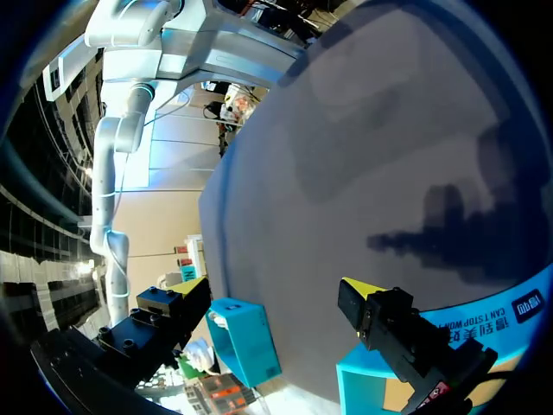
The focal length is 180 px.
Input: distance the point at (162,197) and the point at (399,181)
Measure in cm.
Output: 243.2
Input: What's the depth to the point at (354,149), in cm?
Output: 29.0
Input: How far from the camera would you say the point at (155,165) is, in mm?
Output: 2058
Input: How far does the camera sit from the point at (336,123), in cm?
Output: 31.5
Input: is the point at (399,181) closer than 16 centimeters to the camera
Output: no
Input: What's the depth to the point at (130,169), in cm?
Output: 154.5
